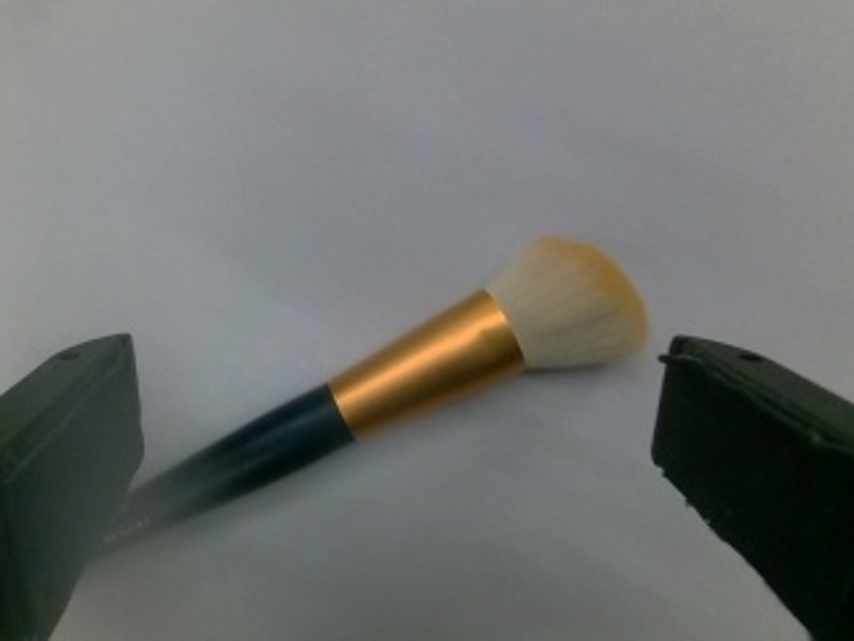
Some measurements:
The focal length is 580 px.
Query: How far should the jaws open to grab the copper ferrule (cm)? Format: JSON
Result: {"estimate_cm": 1.9}
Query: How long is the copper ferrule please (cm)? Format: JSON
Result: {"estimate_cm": 4.5}
